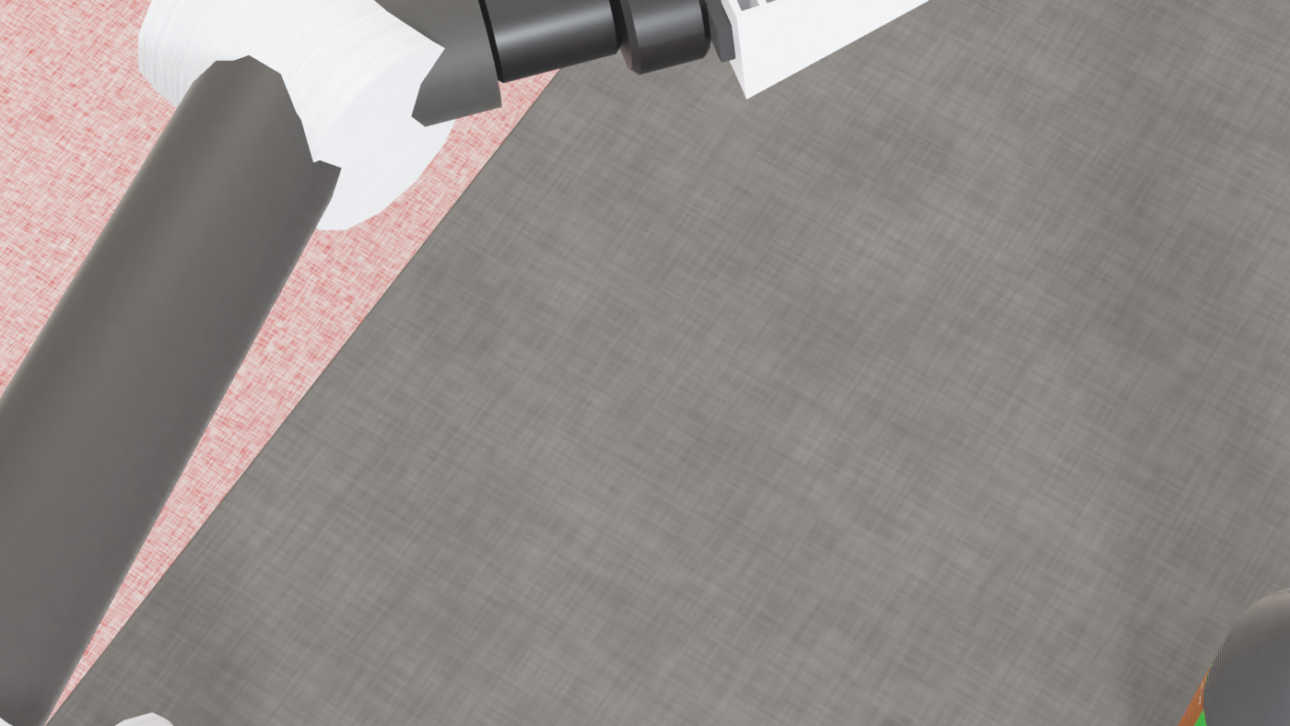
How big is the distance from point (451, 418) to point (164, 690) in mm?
189

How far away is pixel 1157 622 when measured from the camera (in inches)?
46.56

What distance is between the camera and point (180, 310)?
87.0 cm

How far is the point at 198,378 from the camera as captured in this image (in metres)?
0.869

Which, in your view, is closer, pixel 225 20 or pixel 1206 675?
pixel 225 20

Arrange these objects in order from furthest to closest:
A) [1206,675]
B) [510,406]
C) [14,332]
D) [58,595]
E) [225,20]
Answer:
[14,332]
[510,406]
[1206,675]
[225,20]
[58,595]

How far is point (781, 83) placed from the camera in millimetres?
1322

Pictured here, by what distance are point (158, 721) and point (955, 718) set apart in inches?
14.32

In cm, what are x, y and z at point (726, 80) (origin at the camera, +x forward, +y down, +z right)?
(132.3, -14.7, 4.3)

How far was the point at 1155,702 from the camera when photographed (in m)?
1.164

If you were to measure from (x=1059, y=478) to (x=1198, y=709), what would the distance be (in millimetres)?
220

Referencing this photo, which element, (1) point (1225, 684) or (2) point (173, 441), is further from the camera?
(1) point (1225, 684)

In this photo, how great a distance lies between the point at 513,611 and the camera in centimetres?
118.5

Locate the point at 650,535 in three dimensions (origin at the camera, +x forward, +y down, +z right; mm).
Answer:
(1203, 82, 3)

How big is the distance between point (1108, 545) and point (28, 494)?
568mm

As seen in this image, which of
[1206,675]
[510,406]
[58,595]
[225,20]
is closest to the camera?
[58,595]

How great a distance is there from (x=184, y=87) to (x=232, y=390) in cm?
113.2

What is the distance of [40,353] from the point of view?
859mm

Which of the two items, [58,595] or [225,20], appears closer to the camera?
[58,595]

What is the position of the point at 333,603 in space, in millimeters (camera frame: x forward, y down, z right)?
(1187, 112, -146)

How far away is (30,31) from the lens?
2.233 metres

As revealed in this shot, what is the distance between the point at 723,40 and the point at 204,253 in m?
0.212

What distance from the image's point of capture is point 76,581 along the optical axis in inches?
32.21
